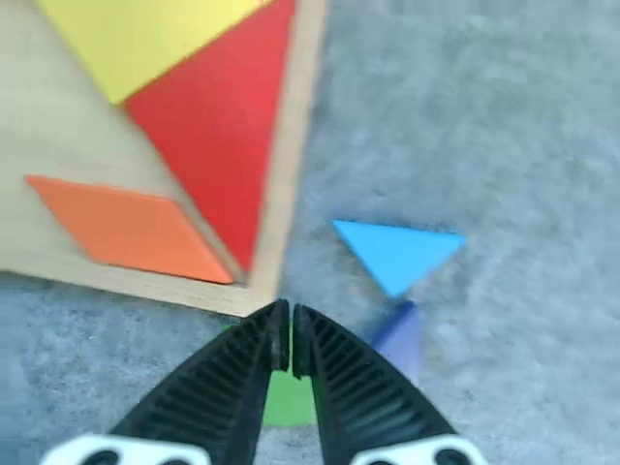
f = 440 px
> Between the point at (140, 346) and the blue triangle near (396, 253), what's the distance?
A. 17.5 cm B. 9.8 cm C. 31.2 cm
B
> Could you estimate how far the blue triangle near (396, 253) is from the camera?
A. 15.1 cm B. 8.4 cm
A
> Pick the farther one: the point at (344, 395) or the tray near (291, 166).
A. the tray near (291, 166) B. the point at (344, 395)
A
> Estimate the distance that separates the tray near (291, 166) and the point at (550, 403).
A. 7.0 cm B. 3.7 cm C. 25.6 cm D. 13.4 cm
D
